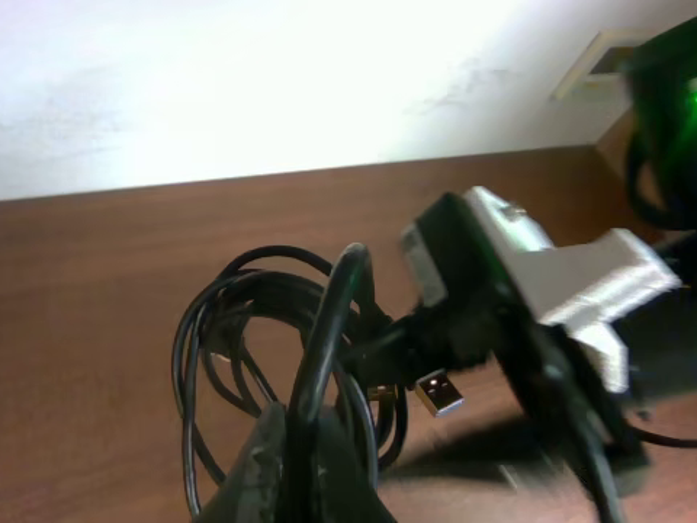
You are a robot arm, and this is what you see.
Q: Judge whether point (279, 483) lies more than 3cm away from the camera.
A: Yep
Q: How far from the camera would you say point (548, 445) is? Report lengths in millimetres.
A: It's about 170mm away.
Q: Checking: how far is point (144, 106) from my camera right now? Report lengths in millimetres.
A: About 583mm from the camera.
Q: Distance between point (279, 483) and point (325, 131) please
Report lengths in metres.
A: Around 0.716m.
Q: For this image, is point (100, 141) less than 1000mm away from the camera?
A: Yep
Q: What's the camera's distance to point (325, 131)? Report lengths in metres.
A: That's 0.740m.
